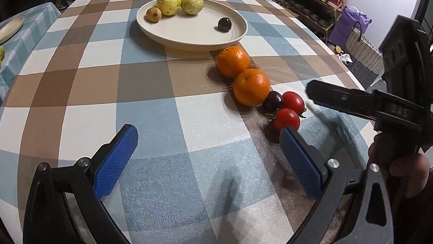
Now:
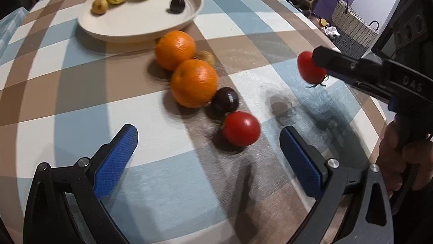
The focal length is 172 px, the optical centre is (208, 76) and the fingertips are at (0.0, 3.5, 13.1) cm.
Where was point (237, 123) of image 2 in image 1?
[285, 115]
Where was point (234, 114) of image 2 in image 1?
[282, 110]
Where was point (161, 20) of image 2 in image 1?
[212, 36]
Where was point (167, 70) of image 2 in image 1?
[225, 76]
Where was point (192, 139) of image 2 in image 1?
[248, 130]
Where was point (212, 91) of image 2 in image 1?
[267, 93]
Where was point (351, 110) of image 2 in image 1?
[359, 123]
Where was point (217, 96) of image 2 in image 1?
[268, 97]
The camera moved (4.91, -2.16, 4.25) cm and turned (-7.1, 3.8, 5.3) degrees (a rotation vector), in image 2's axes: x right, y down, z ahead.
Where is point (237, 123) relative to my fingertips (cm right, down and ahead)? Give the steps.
In image 1: (285, 115)
Lens distortion: too large to triangulate
Depth by eye ≈ 12.6 cm
Right of the camera ≈ 2.2 cm
Down from the camera ≈ 3.6 cm
From the fingertips = (right, down, depth) − fingertips = (2.2, 3.6, 12.6) − (0.0, 3.5, 13.1) = (2.2, 0.1, -0.5) cm
Between the fingers? maybe
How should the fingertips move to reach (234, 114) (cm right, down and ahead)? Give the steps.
In image 1: (282, 110)
Lens distortion: too large to triangulate
Depth by eye ≈ 13.0 cm
Right of the camera = (x − centre x) × depth ÷ focal length = (234 − 208) × 13.0 ÷ 172 = 2.0 cm
Down from the camera = (y − centre y) × depth ÷ focal length = (114 − 76) × 13.0 ÷ 172 = 2.9 cm
From the fingertips = (right, down, depth) − fingertips = (2.0, 2.9, 13.0) − (0.0, 3.5, 13.1) = (2.0, -0.6, -0.1) cm
Between the fingers? maybe
